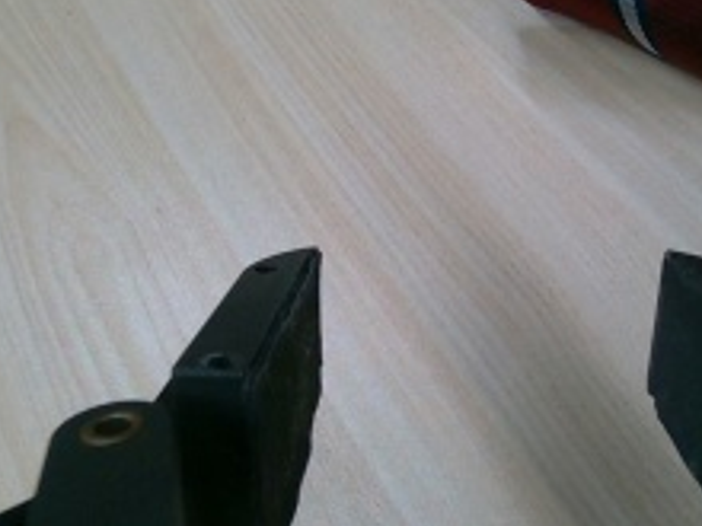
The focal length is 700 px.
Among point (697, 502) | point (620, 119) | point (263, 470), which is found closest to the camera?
point (263, 470)

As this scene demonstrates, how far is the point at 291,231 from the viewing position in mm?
179

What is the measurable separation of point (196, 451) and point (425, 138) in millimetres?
119

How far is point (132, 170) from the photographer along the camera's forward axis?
0.200 metres

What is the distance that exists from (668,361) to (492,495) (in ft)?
0.213

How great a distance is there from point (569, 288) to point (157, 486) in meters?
0.114

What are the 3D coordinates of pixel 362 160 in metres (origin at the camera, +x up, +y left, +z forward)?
(0.026, -0.003, 0.178)

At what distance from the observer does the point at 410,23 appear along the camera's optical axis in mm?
185

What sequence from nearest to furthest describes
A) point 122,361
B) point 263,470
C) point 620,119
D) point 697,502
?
point 263,470
point 697,502
point 620,119
point 122,361

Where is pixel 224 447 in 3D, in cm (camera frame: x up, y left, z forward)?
(-1.8, 1.2, 7.1)

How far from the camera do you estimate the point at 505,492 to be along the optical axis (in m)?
0.145

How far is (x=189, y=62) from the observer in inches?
8.08

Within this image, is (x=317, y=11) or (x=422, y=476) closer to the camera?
(x=422, y=476)

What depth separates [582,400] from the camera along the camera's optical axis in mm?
145

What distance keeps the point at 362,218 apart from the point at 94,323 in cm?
7.7

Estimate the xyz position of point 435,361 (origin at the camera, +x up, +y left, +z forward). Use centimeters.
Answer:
(-2.2, -2.0, 15.7)

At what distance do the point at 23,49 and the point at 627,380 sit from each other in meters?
0.205

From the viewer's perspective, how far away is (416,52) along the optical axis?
18.2 cm

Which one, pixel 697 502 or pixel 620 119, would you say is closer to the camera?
pixel 697 502

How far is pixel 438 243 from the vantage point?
0.541 feet

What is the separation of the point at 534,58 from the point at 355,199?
5.7 centimetres

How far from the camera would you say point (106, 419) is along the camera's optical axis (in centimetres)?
7.0

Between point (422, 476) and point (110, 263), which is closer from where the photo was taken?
point (422, 476)
